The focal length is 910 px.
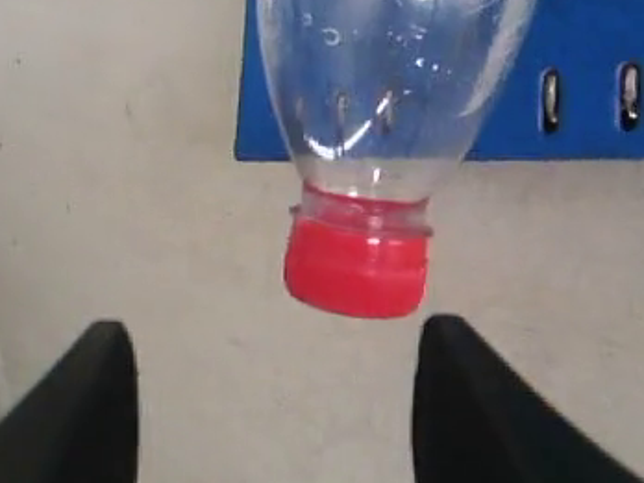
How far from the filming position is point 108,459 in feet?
0.314

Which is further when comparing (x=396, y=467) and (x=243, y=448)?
(x=243, y=448)

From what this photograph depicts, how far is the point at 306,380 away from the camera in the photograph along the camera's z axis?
0.311m

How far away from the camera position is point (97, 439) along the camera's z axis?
0.091 metres

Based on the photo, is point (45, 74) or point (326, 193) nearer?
point (326, 193)

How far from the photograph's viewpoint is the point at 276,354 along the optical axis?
323mm

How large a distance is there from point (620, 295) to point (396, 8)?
0.301 ft

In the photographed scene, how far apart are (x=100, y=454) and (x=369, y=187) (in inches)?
4.03

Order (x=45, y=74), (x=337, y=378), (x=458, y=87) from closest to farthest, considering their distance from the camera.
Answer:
(x=458, y=87) < (x=337, y=378) < (x=45, y=74)

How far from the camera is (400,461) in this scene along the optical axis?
111 mm

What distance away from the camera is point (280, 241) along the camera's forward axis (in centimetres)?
31.7

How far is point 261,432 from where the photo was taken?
331 millimetres

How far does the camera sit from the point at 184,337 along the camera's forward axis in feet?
1.208

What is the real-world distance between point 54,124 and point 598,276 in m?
0.313

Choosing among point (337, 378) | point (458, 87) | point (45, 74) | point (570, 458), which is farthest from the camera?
point (45, 74)

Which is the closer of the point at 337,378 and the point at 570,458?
the point at 570,458

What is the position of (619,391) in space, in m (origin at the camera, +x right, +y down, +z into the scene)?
(0.069, 0.034, 0.223)

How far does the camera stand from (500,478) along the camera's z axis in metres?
0.085

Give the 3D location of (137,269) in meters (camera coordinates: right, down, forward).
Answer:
(-0.080, 0.012, 0.395)

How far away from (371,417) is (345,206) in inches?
4.76

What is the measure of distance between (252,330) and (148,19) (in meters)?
0.143

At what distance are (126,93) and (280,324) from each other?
0.464 ft

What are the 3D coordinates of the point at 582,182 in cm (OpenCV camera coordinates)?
(6.3, -1.5, 22.6)
